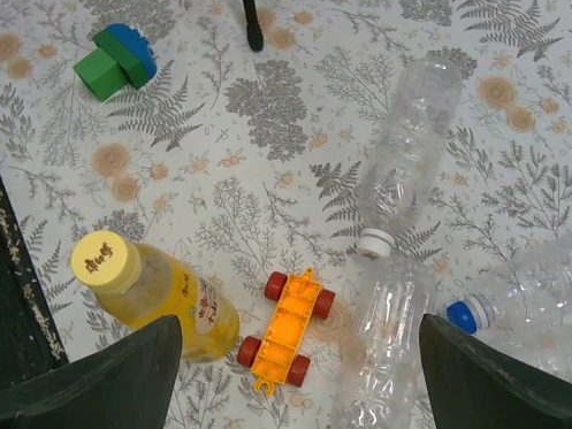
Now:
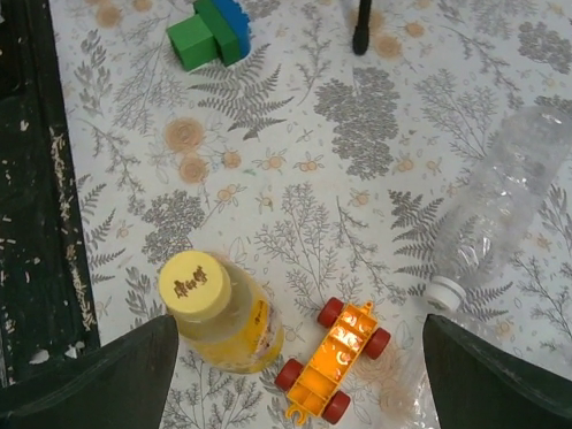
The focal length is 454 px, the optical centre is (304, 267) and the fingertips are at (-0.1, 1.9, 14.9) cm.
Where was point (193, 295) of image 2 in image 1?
[103, 268]
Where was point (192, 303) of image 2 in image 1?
[103, 275]
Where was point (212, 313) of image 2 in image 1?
[125, 283]
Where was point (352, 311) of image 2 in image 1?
[295, 280]
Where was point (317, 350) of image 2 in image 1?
[270, 323]
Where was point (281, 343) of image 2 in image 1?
[237, 325]
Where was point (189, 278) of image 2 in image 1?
[97, 255]
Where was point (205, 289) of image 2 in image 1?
[112, 261]
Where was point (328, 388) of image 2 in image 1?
[288, 354]
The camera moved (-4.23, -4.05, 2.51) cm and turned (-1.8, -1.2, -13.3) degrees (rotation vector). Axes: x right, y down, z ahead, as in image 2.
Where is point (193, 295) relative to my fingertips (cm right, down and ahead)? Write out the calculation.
Match in image 1: (103, 268)
Lens distortion: small
Without the rotation = (103, 268) rotated by (1.8, 1.2, 13.3) degrees = (121, 209)
Parallax in y = 209 - 295 = -86 px
Pixels from centre = 209 - 267 = -58 px
Depth = (focal length × move down - pixels from centre × move ahead) / parallax = (454 × (-4.05) - (-58) × 2.51) / (-86) = (-1838.7 - (-145.58)) / (-86) = -1693.12 / (-86) = 19.7 cm
Right of the camera = (x - centre x) × depth / focal length = (193 - 304) × 19.7 / 454 = -4.8 cm
Down from the camera = (y - centre y) × depth / focal length = (295 - 267) × 19.7 / 454 = 1.2 cm
Offset = (right, down, depth) - fingertips = (-4.8, 1.2, 19.7) - (-0.1, 1.9, 14.9) = (-4.7, -0.7, 4.8) cm
Between the fingers? no
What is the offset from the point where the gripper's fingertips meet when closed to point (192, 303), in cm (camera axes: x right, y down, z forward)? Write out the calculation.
Match in image 1: (103, 275)
Lens distortion: small
Without the rotation = (103, 275) rotated by (1.8, 1.2, 13.3) degrees = (119, 216)
Parallax in y = 216 - 303 = -87 px
Pixels from centre = 216 - 267 = -51 px
Depth = (focal length × move down - pixels from centre × move ahead) / parallax = (454 × (-4.05) - (-51) × 2.51) / (-87) = (-1838.7 - (-128.01)) / (-87) = -1710.69 / (-87) = 19.7 cm
Right of the camera = (x - centre x) × depth / focal length = (192 - 304) × 19.7 / 454 = -4.9 cm
Down from the camera = (y - centre y) × depth / focal length = (303 - 267) × 19.7 / 454 = 1.6 cm
Offset = (right, down, depth) - fingertips = (-4.9, 1.6, 19.7) - (-0.1, 1.9, 14.9) = (-4.8, -0.3, 4.8) cm
Between the fingers? no
